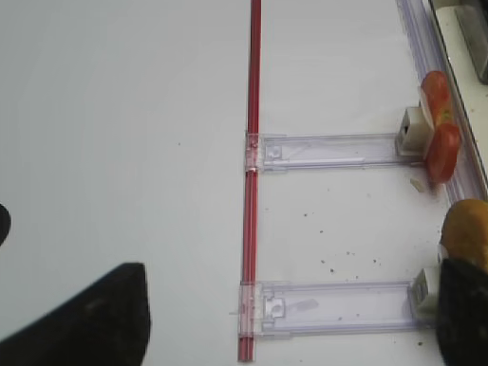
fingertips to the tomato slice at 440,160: 25.7 cm
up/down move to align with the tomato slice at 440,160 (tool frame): down by 3.9 cm
